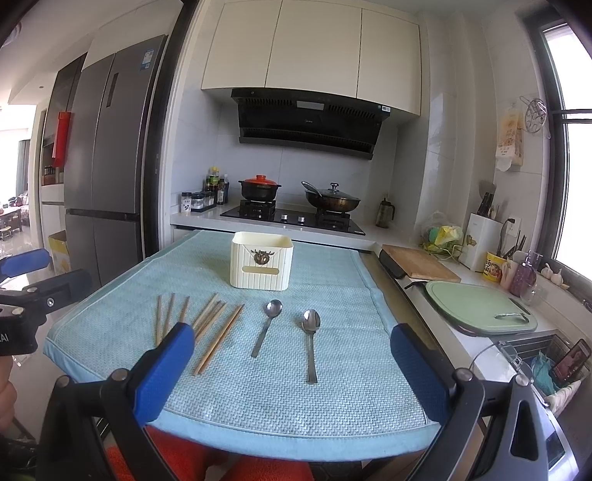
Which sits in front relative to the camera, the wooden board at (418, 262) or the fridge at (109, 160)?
The wooden board
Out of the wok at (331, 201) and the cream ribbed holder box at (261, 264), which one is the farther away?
The wok
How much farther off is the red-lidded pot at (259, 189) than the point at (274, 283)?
25.9 in
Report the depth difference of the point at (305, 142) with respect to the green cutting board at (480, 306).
37.2 in
